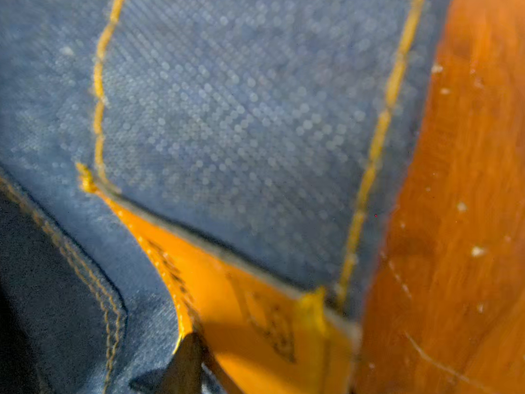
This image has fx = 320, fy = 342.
<question>What's the straight-line gap from fingertip to the waistband at (247, 85)?</question>
<answer>7 cm.</answer>
